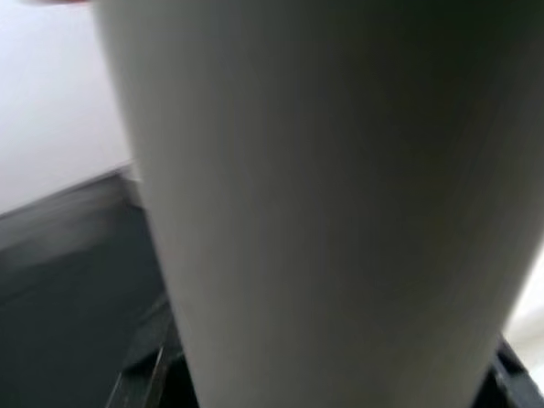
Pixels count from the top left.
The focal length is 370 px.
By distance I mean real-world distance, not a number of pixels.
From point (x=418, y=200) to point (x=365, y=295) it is 2 cm.
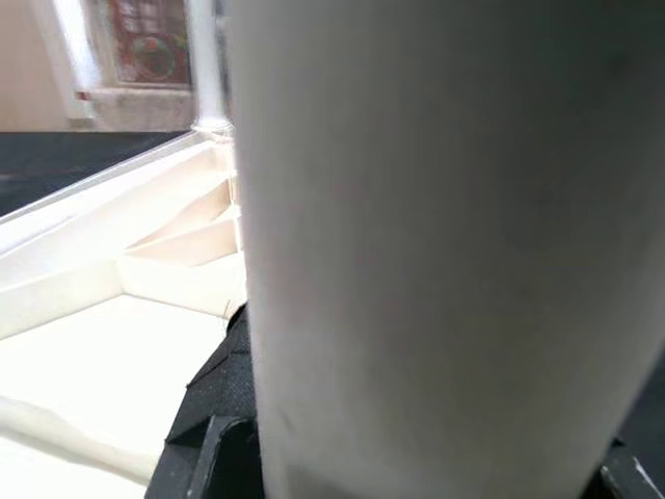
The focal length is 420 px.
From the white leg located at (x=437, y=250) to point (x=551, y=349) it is 2 cm.
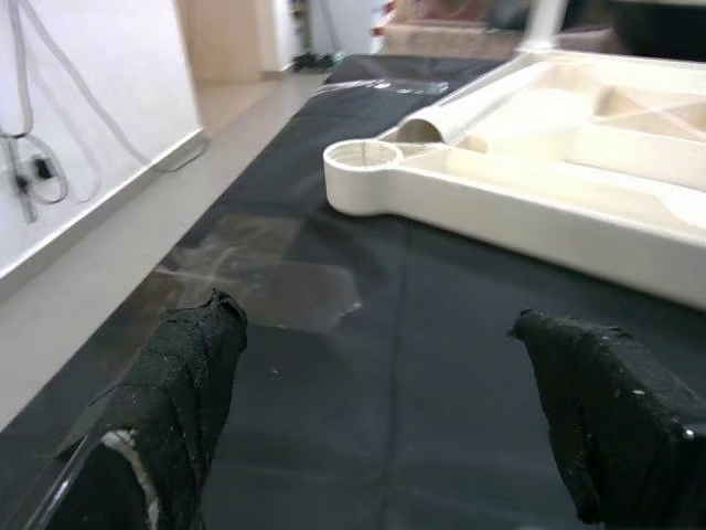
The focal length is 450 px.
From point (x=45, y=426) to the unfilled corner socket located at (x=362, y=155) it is 24 cm.
